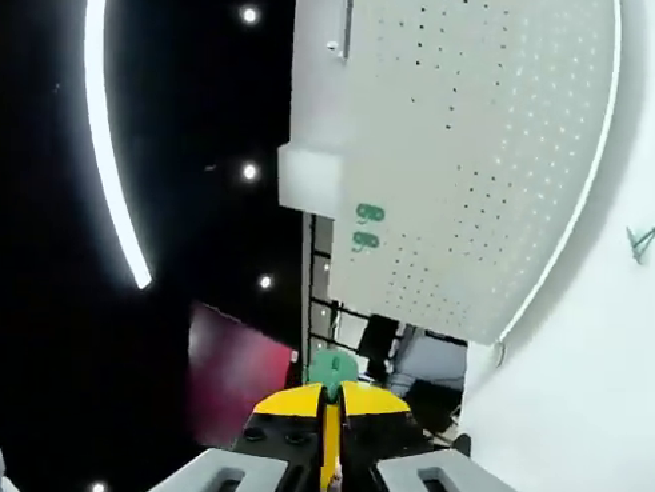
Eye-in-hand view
Which lies at a shorter distance from the camera: the green plate at pixel x=330, y=367 or the pegboard at pixel x=474, y=150? -> green plate
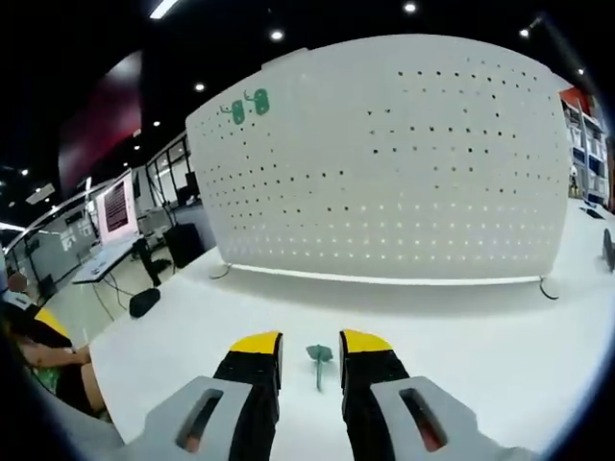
Which lies at a shorter distance from the camera: the hook assembly at pixel x=318, y=358 or the plate at pixel x=404, y=163? -> hook assembly
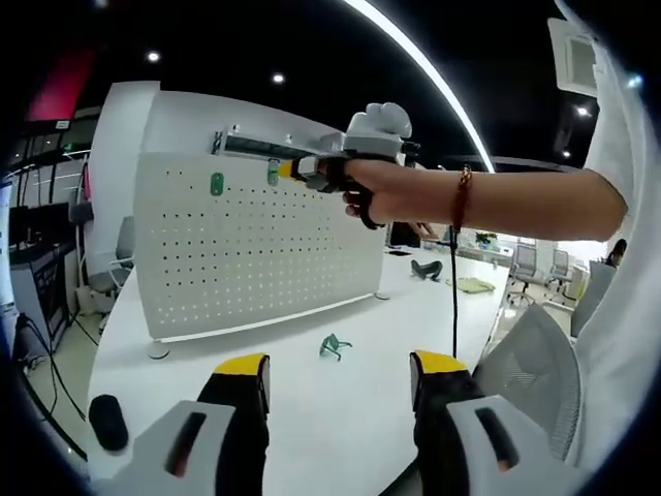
Which lies at a shorter distance from the camera: the white perforated mounting plate at pixel x=258, y=248 or pixel x=183, y=261? -> pixel x=183, y=261
